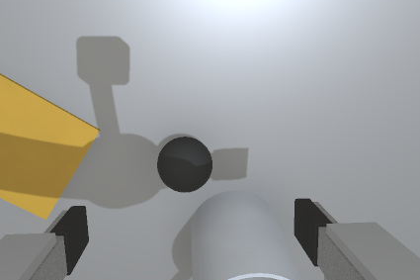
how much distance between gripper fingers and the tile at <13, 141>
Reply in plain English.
The gap from the gripper tips to the tile at <13, 141> is around 0.178 meters.
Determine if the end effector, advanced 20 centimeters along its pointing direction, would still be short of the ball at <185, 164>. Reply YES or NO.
NO
